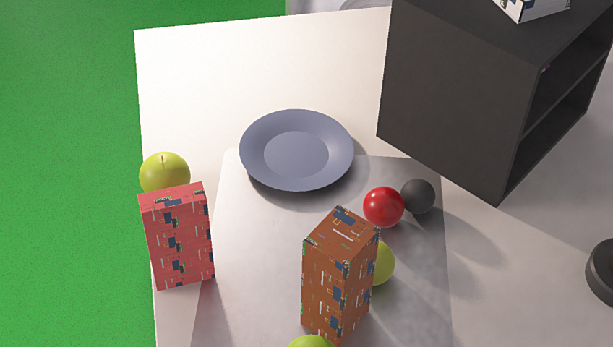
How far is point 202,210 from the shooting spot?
3.569ft

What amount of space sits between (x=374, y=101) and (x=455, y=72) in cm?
29.7

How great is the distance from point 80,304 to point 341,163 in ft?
3.658

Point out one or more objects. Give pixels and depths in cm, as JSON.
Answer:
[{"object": "plate", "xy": [296, 150], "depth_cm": 139.0}]

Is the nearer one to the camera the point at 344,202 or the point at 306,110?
the point at 344,202

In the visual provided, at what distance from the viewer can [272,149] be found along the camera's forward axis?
1.390 metres

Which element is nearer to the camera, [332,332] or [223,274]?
[332,332]

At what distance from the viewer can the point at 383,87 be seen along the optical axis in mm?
1335

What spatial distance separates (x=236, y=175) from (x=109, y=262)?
1.040 m

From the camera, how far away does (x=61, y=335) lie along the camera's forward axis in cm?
209.7

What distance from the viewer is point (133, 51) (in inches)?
114.00

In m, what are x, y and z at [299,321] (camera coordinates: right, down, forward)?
(-0.010, 0.215, 1.160)

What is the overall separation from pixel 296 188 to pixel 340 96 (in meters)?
0.260

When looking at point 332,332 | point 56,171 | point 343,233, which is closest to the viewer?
point 343,233

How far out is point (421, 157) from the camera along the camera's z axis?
137.0 cm

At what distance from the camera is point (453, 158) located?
131.7cm

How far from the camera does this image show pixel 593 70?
1400mm

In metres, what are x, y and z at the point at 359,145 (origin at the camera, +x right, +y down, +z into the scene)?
(0.094, -0.049, 1.406)
